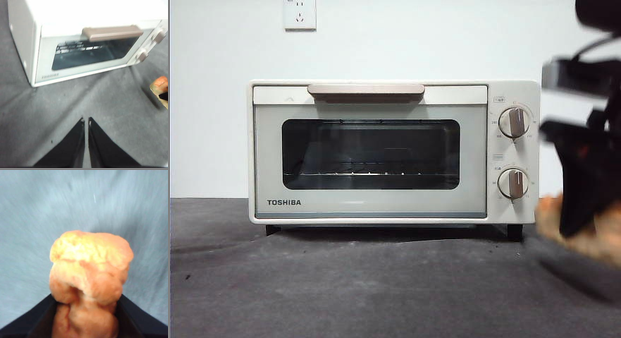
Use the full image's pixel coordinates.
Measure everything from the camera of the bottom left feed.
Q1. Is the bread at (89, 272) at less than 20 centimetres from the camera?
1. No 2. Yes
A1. 2

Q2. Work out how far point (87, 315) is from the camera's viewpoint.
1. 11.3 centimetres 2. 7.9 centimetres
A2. 2

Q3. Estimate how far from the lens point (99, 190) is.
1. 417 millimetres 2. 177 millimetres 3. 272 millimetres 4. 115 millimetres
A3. 2

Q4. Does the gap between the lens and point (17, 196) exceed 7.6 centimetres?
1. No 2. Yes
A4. 2

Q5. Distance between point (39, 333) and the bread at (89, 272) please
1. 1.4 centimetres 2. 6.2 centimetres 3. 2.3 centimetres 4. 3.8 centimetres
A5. 4

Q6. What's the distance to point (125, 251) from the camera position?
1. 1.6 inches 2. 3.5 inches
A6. 2

